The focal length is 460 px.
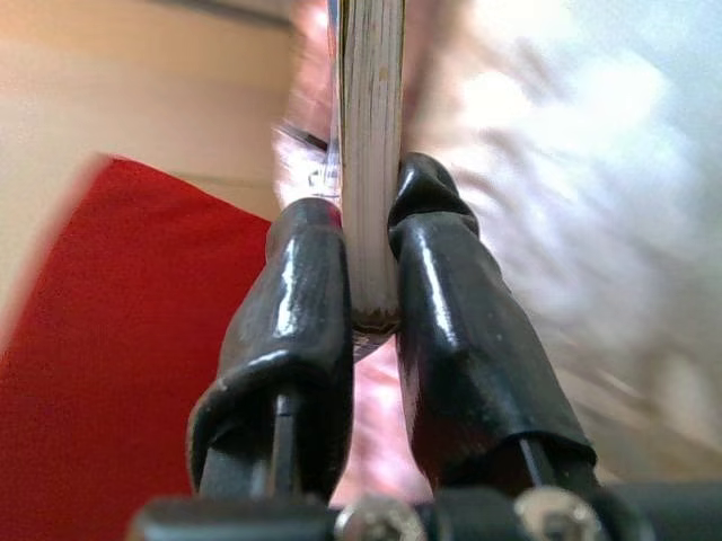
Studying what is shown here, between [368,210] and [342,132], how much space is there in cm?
1.4

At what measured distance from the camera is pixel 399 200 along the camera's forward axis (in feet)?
0.255

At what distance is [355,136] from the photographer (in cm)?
7.7

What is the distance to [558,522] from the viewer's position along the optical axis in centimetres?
5.3

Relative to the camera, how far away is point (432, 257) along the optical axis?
0.068 meters

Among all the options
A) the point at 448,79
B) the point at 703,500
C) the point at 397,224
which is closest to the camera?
the point at 703,500

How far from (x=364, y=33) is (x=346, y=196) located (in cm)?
2.7

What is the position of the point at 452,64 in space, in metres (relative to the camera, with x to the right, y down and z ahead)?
(0.050, -0.105, 0.231)

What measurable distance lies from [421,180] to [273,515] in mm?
55

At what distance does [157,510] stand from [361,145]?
0.060 metres

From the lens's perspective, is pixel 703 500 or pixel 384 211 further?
pixel 384 211

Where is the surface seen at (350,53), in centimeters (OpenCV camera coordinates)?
(-0.1, -3.5, 7.4)

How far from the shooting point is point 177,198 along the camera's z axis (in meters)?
0.864

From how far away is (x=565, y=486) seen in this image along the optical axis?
0.065 m

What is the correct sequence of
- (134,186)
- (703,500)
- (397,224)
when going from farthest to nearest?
(134,186), (397,224), (703,500)

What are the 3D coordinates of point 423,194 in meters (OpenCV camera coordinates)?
(0.012, -0.013, 0.079)

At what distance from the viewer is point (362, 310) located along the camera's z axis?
0.077m

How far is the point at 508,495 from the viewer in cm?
6.6

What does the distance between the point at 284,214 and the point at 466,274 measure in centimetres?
3.4

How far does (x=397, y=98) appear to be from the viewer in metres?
0.078

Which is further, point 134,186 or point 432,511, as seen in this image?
point 134,186

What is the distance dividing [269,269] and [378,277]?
0.019 m

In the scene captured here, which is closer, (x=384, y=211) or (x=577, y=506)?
(x=577, y=506)
